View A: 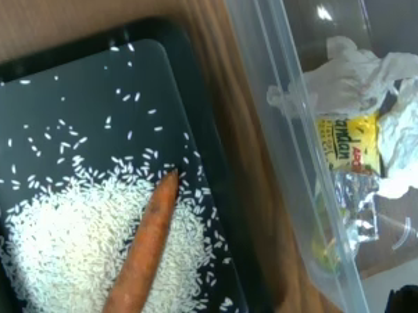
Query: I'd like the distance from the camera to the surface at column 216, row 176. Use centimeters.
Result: 35.8 centimetres
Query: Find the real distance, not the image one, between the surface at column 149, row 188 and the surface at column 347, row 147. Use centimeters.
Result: 16.7 centimetres
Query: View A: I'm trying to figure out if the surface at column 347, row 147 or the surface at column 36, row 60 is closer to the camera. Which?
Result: The surface at column 36, row 60
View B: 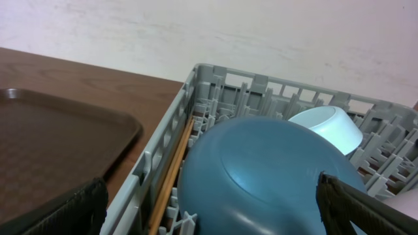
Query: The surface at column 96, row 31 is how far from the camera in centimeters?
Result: 57.4 centimetres
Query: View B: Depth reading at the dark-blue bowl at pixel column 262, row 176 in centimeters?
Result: 18.6 centimetres
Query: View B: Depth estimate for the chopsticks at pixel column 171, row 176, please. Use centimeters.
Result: 28.2 centimetres
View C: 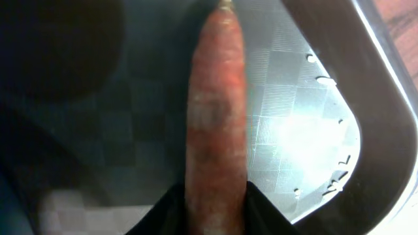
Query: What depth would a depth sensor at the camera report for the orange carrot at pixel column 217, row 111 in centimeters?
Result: 6.9 centimetres
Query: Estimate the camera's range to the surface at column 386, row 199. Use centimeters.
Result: 8.8 centimetres
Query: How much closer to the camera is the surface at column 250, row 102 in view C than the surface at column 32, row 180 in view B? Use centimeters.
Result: 18.4 centimetres
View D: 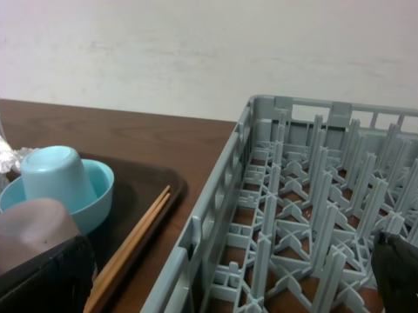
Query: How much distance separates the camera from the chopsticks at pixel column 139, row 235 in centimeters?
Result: 31.1 centimetres
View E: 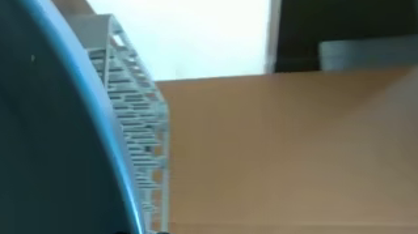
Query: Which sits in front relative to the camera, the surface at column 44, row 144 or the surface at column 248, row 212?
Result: The surface at column 44, row 144
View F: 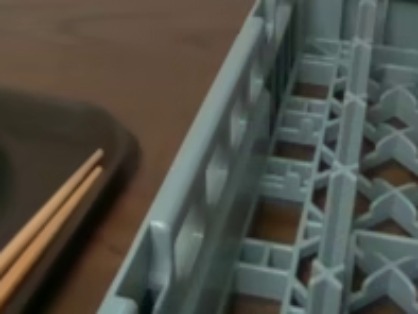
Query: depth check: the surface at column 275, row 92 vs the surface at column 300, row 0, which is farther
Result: The surface at column 300, row 0
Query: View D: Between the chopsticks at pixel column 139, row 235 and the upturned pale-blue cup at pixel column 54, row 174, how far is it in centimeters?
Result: 10.7 centimetres
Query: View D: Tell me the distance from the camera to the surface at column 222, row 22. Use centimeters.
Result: 52.5 centimetres
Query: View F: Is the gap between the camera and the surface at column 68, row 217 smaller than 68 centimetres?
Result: Yes
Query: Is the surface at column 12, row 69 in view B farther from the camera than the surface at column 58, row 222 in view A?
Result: Yes
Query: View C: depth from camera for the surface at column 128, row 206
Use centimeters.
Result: 9.6 centimetres
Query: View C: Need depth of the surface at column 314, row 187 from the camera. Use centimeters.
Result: 9.9 centimetres
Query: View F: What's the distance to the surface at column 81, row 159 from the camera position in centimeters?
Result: 39.6 centimetres
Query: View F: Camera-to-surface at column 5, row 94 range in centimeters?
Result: 45.0 centimetres
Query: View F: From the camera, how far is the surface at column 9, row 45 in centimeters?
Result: 51.6 centimetres
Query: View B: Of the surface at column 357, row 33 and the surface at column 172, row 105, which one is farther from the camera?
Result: The surface at column 357, row 33
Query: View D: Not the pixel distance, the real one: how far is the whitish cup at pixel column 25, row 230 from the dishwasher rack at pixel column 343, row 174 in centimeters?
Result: 41.1 centimetres
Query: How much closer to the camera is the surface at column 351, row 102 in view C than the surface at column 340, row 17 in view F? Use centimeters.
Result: 37.7 centimetres
